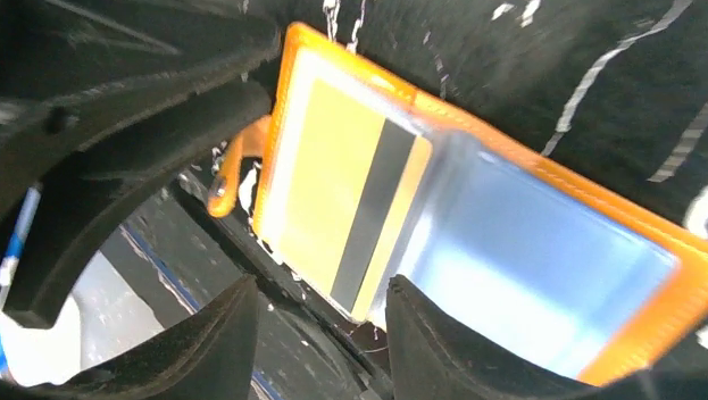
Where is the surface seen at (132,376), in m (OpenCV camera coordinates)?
(-0.033, 0.026, 0.069)

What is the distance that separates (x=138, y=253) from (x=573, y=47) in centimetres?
29.8

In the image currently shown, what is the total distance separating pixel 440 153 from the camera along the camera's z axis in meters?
0.16

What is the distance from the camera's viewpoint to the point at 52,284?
0.15 m

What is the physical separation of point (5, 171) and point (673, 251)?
0.17m

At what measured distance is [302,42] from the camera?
18.2 cm

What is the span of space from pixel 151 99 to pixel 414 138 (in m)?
0.08

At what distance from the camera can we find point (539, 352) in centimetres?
16.8

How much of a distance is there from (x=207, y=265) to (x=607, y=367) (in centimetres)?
22.0

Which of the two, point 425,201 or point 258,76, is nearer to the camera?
point 425,201

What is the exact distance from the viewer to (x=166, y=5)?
161 millimetres

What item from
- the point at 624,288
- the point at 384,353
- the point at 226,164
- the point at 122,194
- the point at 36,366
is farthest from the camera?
the point at 36,366

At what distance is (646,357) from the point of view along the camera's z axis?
15.2 cm

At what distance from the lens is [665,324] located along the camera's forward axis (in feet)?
0.47

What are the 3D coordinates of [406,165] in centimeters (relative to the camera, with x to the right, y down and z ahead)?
(1.7, -1.1, 16.7)

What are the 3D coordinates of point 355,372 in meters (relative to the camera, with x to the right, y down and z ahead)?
(0.000, 0.089, 0.252)

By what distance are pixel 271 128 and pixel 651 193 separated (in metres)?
0.14

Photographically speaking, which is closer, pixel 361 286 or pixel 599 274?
pixel 599 274

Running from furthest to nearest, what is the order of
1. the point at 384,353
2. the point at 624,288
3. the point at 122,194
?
the point at 384,353 > the point at 122,194 > the point at 624,288

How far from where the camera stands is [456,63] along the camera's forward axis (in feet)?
0.52

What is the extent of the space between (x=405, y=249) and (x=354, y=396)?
11.5 cm

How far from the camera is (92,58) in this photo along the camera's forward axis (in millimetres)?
143

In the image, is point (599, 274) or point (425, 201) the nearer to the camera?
point (599, 274)
